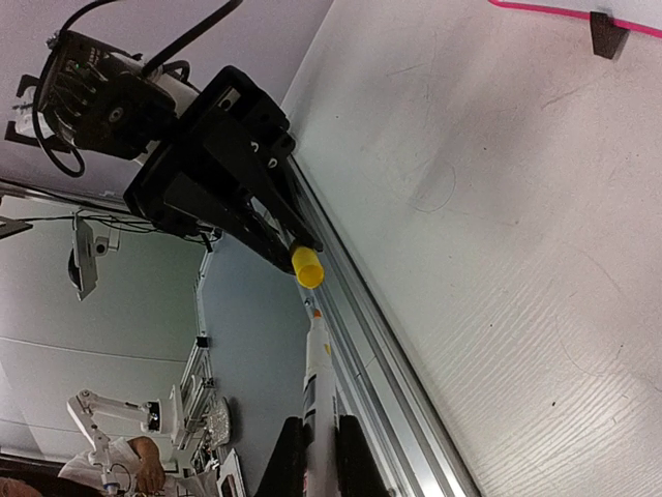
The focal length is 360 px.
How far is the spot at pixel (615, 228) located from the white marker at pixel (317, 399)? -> 0.201 m
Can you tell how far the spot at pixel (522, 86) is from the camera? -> 0.236 m
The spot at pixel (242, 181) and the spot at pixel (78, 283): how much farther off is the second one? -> 0.465 m
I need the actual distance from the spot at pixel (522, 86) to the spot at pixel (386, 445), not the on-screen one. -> 0.329 m
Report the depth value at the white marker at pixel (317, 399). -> 0.098 m
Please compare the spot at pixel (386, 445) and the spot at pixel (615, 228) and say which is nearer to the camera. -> the spot at pixel (615, 228)
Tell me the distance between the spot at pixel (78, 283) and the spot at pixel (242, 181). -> 0.677 m
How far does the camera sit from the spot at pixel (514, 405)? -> 0.206 m
